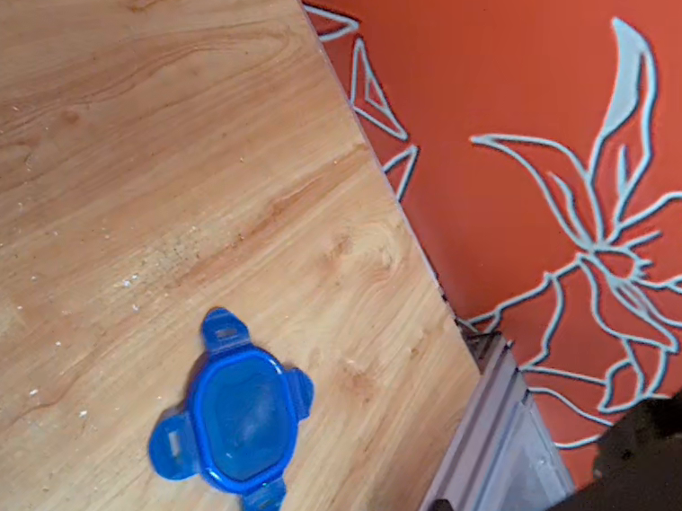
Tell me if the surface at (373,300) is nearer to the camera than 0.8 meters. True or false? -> true
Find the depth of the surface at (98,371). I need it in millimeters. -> 337 millimeters
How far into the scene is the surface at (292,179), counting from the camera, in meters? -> 0.490 meters
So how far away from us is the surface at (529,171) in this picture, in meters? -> 0.596 meters
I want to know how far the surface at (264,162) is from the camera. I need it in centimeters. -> 46.9 centimeters
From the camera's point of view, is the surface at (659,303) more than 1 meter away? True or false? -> false
